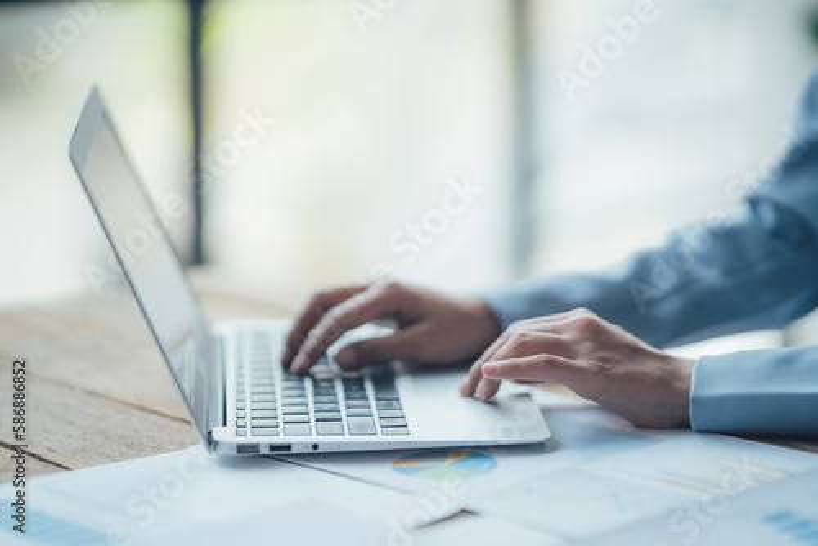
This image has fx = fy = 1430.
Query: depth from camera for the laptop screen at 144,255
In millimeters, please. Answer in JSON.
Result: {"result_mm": 941}
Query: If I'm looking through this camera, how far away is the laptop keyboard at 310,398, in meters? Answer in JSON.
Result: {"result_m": 0.904}
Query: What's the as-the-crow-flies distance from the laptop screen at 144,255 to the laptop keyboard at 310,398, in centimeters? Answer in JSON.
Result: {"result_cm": 14.9}
